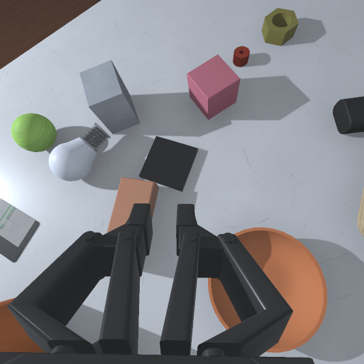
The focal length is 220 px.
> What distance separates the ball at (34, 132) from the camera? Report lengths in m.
Depth: 0.264 m.
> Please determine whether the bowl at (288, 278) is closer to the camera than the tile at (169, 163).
yes
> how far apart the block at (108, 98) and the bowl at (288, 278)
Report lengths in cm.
approx 26.8 cm
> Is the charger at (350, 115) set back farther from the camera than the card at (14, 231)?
no
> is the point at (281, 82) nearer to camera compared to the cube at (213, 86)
no
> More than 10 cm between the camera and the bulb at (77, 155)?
yes
